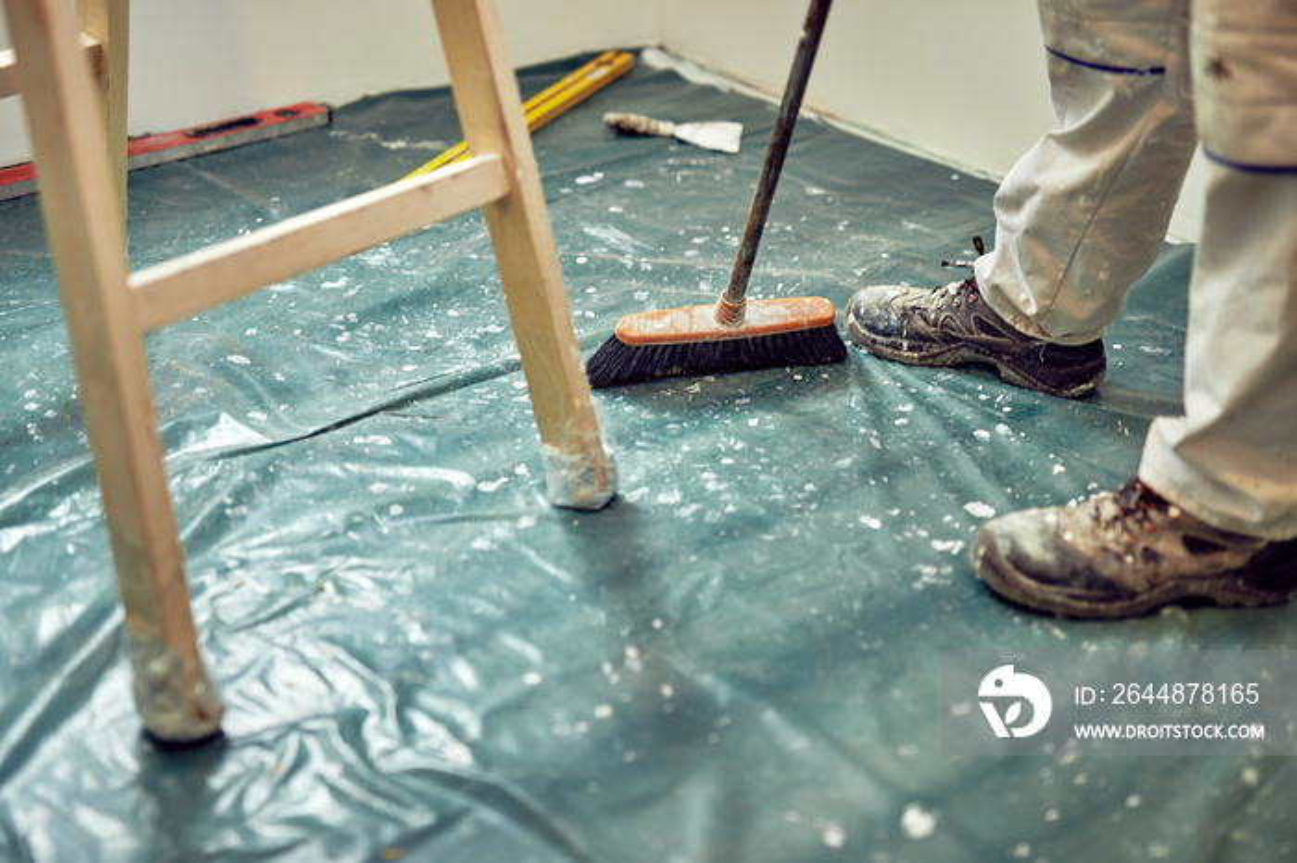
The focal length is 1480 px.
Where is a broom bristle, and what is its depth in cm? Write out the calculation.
Pixel: (712, 356)
Edge pixels: (586, 369), (845, 345)
Size in the image = √((845 - 586)² + (369 - 345)²) = 260 px
True size ≈ 29.2 cm
Depth = focal length × true size / size in the image = 1480 × 29.2 / 260 = 166.2 cm
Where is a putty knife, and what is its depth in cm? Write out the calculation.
Pixel: (680, 130)
Edge pixels: (604, 119), (742, 137)
Size in the image = √((742 - 604)² + (137 - 119)²) = 139 px
True size ≈ 22.1 cm
Depth = focal length × true size / size in the image = 1480 × 22.1 / 139 = 235.3 cm
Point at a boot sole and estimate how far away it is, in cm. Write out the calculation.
Pixel: (975, 358)
Edge pixels: (851, 339), (1095, 386)
Size in the image = √((1095 - 851)² + (386 - 339)²) = 248 px
True size ≈ 28.1 cm
Depth = focal length × true size / size in the image = 1480 × 28.1 / 248 = 167.7 cm
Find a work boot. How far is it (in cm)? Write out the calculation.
Pixel: (968, 336)
Edge pixels: (849, 302), (1103, 375)
Size in the image = √((1103 - 849)² + (375 - 302)²) = 264 px
True size ≈ 29.6 cm
Depth = focal length × true size / size in the image = 1480 × 29.6 / 264 = 165.9 cm
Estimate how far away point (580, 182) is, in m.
2.22
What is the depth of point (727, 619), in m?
1.32
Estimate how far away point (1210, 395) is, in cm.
124.2
